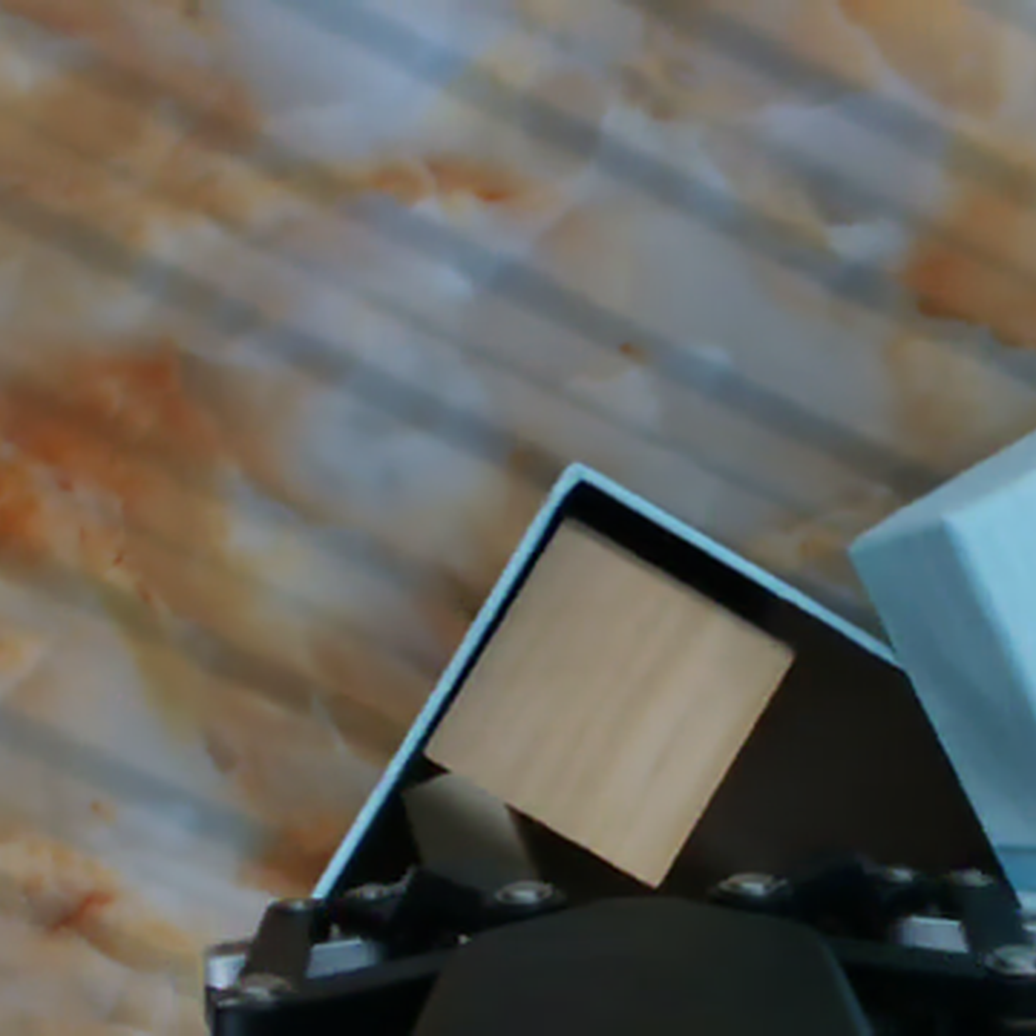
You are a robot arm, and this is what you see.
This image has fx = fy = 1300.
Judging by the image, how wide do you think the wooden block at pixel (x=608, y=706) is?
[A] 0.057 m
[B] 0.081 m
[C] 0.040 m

A

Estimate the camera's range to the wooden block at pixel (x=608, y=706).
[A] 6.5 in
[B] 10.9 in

B

